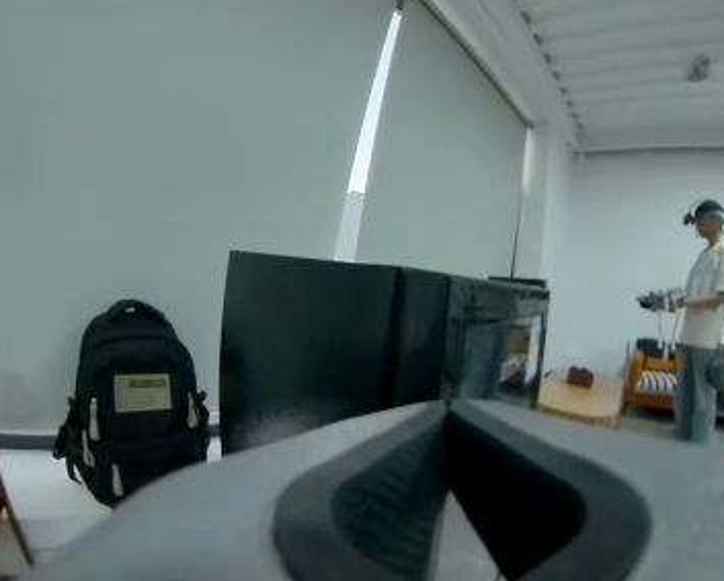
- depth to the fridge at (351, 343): 0.28 m
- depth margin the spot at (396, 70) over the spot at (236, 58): 0.45 m
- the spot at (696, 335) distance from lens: 1.18 m
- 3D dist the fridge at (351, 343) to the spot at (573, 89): 3.37 m
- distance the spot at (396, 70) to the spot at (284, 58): 0.64 m
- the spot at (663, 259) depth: 2.28 m
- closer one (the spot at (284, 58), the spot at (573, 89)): The spot at (284, 58)
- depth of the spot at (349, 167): 1.27 m
